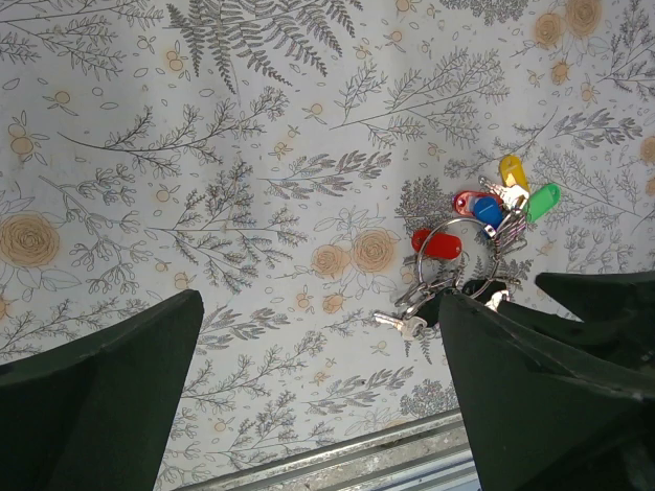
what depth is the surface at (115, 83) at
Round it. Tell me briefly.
Relative to the camera, the surface at (115, 83) sits at a depth of 28 cm.
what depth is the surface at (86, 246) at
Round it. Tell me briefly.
Relative to the camera, the surface at (86, 246) sits at a depth of 29 cm.
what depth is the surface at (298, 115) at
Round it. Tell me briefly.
Relative to the camera, the surface at (298, 115) sits at a depth of 32 cm.
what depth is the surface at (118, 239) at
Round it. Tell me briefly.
Relative to the camera, the surface at (118, 239) sits at a depth of 30 cm.
